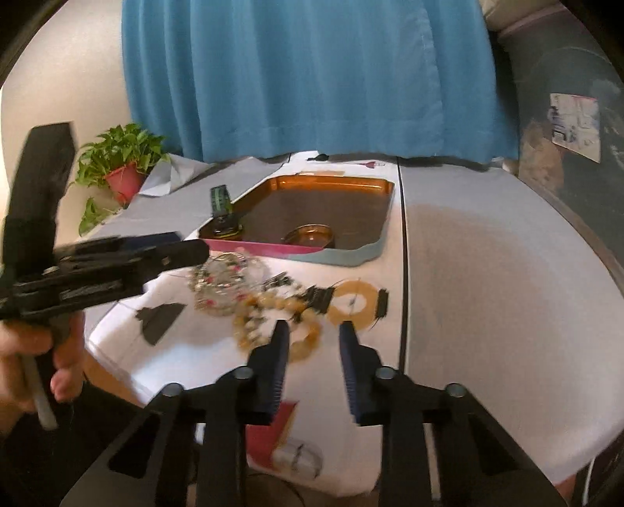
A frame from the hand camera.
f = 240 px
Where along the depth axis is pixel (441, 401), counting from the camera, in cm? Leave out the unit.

6.2

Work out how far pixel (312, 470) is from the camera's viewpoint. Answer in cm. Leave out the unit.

9.5

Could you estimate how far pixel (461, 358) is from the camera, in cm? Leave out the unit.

13.7

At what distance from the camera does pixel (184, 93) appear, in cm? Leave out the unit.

57.4

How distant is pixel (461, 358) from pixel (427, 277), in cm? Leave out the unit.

9.0

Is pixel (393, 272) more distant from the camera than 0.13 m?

yes

